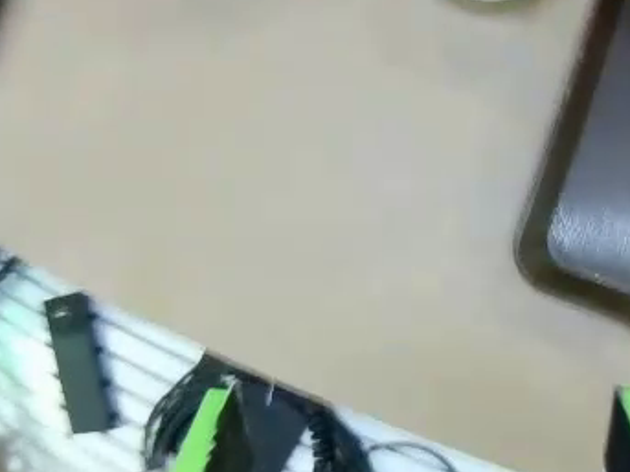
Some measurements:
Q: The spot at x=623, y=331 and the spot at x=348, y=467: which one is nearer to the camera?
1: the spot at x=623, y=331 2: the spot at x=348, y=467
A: 1: the spot at x=623, y=331
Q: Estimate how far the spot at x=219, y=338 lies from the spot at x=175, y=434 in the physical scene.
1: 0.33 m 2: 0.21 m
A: 2: 0.21 m
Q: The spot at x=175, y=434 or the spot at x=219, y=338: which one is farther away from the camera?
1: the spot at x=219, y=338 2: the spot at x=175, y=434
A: 2: the spot at x=175, y=434
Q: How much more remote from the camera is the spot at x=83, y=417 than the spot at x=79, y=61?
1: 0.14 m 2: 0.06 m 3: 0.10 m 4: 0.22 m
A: 1: 0.14 m
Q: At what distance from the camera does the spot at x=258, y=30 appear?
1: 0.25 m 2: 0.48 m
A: 2: 0.48 m
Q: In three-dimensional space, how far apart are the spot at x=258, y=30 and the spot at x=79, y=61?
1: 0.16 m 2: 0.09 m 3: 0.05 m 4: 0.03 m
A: 1: 0.16 m
